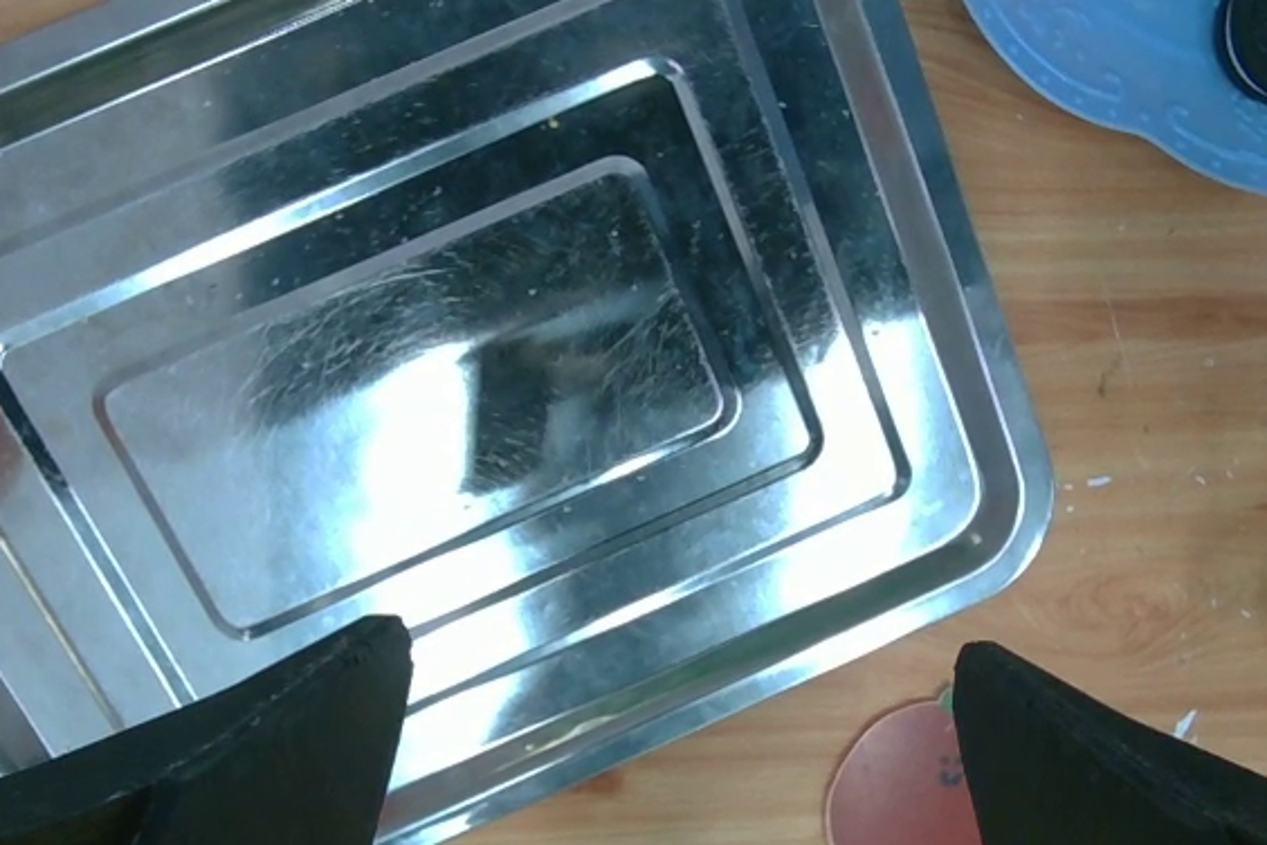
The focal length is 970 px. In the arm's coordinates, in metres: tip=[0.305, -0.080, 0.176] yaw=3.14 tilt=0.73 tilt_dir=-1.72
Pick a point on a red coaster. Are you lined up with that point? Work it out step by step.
Red coaster: pixel (906, 803)
Spot straight below the gripper: (622, 509)
Gap right in the image ≈ 0.102 m
Gap up in the image ≈ -0.107 m
Image right, in the arm's axes = (cos(yaw), sin(yaw)) = (cos(3.14), sin(3.14)) = (-1.000, 0.002)
Image up, in the arm's axes = (-sin(yaw), cos(yaw)) = (-0.002, -1.000)
Move = gap right × image right + gap up × image up = 0.102 × (-1.000, 0.002) + (-0.107) × (-0.002, -1.000) = (-0.102, 0.107) m
Goal = tip + move = (0.305, -0.080) + (-0.102, 0.107) = (0.203, 0.027) m
Length of the move = √((-0.102)² + 0.107²) = 0.148 m
Lined up (within 0.02 m)? 0.148 ≥ 0.02, so no
